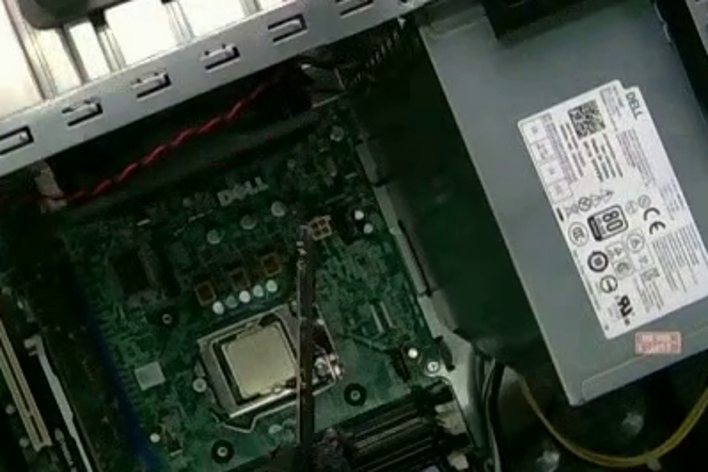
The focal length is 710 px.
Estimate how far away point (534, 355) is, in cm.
24.5
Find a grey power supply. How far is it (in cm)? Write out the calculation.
Pixel: (561, 169)
Opposite edges: (501, 39), (647, 374)
Size in the image = √((647 − 501)² + (374 − 39)²) = 365 px
Physical size ≈ 12.0 cm
Distance from the camera = focal length × physical size / size in the image = 710 × 12.0 / 365 = 23.3 cm
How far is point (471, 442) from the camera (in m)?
0.368
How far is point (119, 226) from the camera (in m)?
0.366
